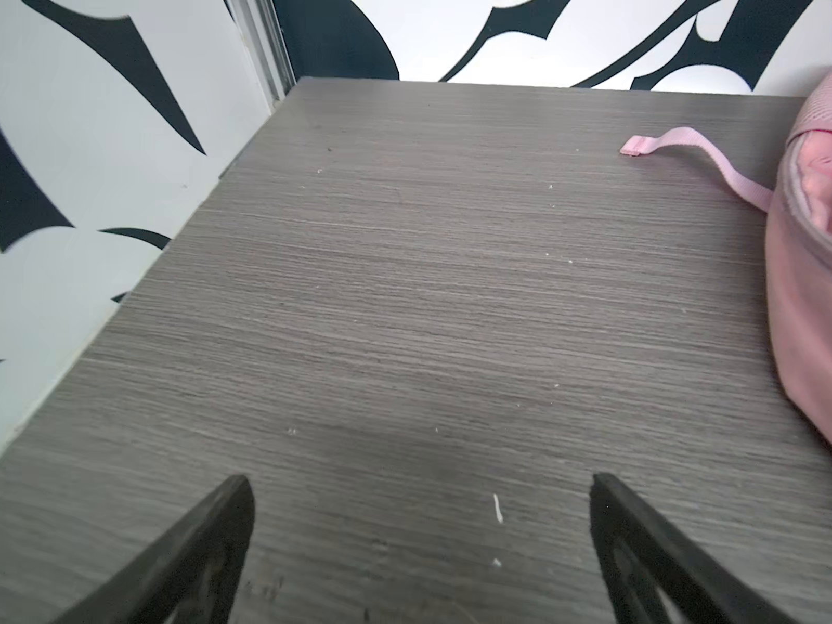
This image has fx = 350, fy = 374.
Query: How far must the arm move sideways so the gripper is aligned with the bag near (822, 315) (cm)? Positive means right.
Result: 18.8
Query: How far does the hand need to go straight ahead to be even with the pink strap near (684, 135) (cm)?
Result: 23.2
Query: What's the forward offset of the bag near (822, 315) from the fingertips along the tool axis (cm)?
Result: 7.6
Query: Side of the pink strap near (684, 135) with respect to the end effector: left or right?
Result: right
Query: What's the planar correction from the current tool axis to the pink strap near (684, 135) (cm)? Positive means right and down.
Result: (21.2, -7.3)
